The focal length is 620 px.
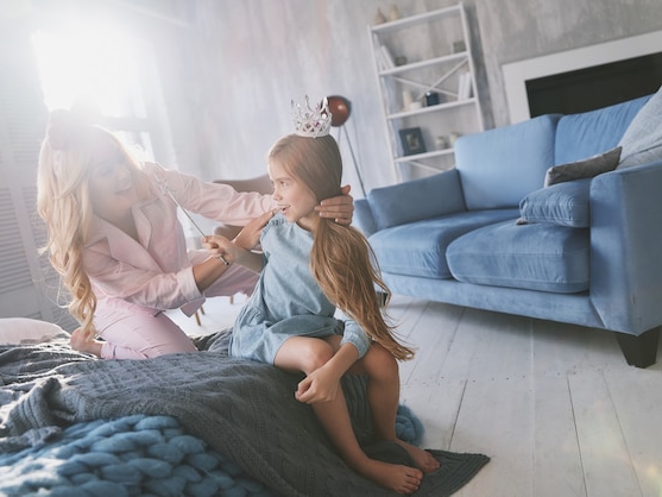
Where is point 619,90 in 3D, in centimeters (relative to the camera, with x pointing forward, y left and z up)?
(436, -206, 112)

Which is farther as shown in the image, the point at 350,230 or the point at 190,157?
the point at 190,157

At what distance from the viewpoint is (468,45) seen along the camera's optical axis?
4.54m

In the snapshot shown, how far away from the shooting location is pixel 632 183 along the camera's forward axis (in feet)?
5.77

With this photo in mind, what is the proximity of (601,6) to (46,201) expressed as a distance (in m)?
4.04

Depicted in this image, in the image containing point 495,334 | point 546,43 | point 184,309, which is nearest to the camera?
point 184,309

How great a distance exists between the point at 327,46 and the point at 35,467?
4797mm

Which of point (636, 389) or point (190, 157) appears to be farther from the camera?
point (190, 157)

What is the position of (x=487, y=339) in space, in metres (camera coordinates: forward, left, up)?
(2.41, -0.62, -0.36)

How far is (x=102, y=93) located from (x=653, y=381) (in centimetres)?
446

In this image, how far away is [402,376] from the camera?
219 centimetres

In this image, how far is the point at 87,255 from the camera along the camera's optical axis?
1784 millimetres

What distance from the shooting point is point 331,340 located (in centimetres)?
144

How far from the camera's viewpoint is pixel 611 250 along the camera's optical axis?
1833mm

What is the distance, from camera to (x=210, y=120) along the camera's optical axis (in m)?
5.78

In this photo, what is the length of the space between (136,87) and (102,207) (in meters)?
3.88

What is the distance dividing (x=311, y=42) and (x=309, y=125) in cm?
421

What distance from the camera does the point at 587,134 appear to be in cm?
275

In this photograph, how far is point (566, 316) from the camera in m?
2.07

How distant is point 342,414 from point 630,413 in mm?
767

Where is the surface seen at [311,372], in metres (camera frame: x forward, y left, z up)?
(1.32, 0.04, -0.27)

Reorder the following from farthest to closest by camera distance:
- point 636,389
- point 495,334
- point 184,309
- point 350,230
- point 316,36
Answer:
point 316,36
point 495,334
point 184,309
point 636,389
point 350,230
